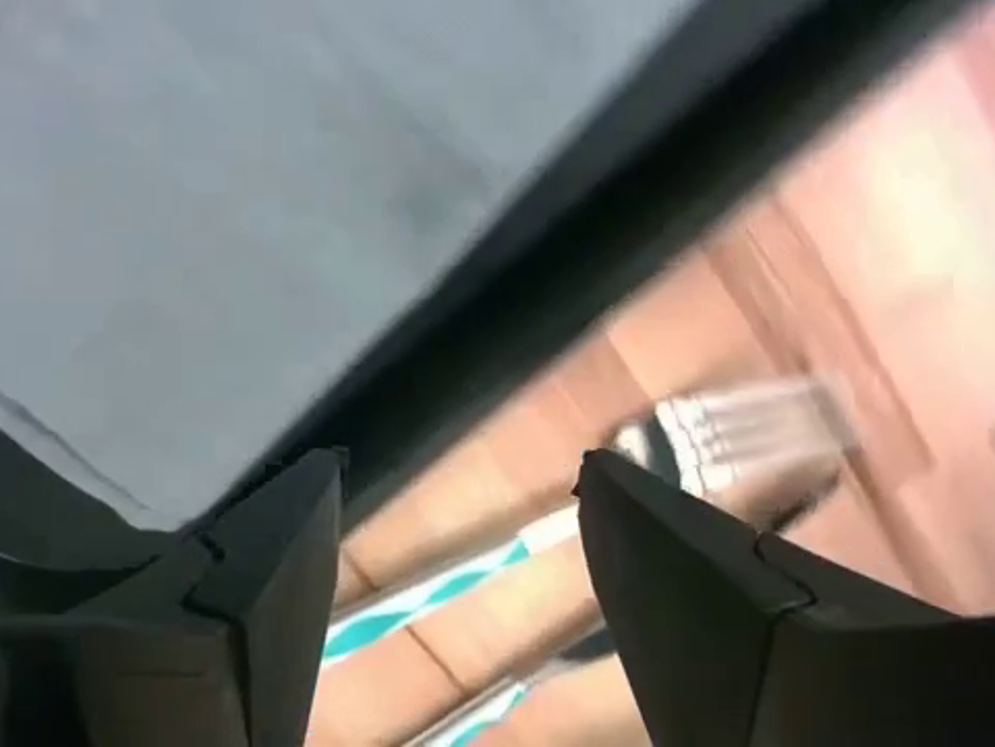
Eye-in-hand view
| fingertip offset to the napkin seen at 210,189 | left 6 centimetres / up 4 centimetres / forward 6 centimetres |
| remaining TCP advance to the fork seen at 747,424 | 8 centimetres |
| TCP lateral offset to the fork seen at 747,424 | right 9 centimetres |
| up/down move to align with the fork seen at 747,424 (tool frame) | down 3 centimetres |
